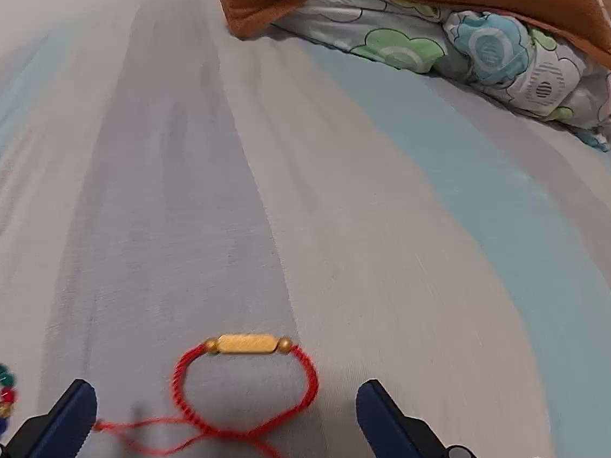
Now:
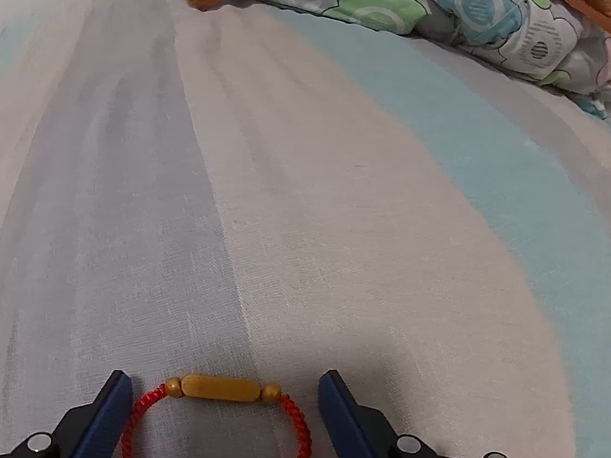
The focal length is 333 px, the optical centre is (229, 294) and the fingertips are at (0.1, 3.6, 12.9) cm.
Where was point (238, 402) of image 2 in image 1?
[261, 353]
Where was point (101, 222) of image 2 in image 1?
[169, 223]
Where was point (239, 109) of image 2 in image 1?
[280, 139]
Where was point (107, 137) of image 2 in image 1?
[169, 153]
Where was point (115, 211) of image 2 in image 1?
[182, 215]
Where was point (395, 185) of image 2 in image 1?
[404, 211]
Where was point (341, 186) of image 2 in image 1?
[362, 209]
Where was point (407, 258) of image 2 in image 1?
[412, 267]
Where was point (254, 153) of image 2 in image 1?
[294, 178]
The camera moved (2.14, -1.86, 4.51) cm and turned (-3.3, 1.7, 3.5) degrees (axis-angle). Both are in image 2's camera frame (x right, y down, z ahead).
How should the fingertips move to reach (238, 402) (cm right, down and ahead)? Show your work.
Same point in image 1: (261, 353)
Lens distortion: small
With the camera's turn undone = (261, 353) rotated by (3.3, -1.7, -3.5) degrees = (254, 332)
Disparity in y = 332 − 402 = -70 px
Pixels from centre = 332 − 294 = 38 px
Depth = (focal length × move down − pixels from centre × move ahead) / disparity = (333 × (-1.86) − 38 × 4.51) / (-70) = (-619.38 − 171.38) / (-70) = -790.76 / (-70) = 11.3 cm
Right of the camera = (x − centre x) × depth / focal length = (238 − 229) × 11.3 / 333 = 0.3 cm
Down from the camera = (y − centre y) × depth / focal length = (402 − 294) × 11.3 / 333 = 3.7 cm
From the fingertips = (right, down, depth) − fingertips = (0.3, 3.7, 11.3) − (0.1, 3.6, 12.9) = (0.2, 0.1, -1.6) cm
Between the fingers? yes
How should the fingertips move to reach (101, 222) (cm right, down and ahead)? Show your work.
Same point in image 1: (169, 223)
Lens distortion: too large to triangulate
Depth by eye ≈ 16.9 cm
Right of the camera ≈ -7.0 cm
Down from the camera ≈ -3.9 cm
From the fingertips = (right, down, depth) − fingertips = (-7.0, -3.9, 16.9) − (0.1, 3.6, 12.9) = (-7.1, -7.5, 4.0) cm
Between the fingers? no
